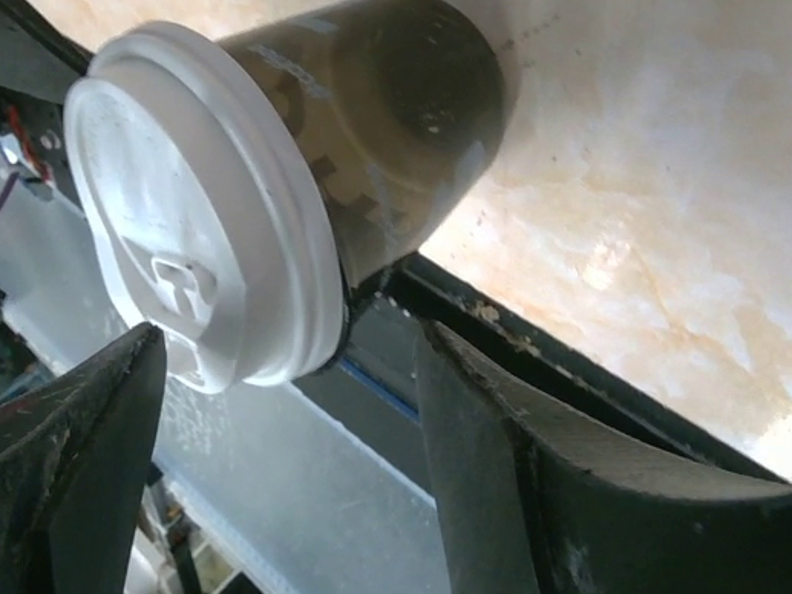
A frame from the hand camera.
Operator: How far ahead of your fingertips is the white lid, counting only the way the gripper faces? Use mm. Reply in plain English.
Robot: Counting only the direction the gripper points, the white lid is ahead of the jaw tips by 7 millimeters.
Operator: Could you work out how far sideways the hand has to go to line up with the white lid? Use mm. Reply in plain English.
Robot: The left/right gap between the gripper fingers and the white lid measures 17 millimeters to the left.
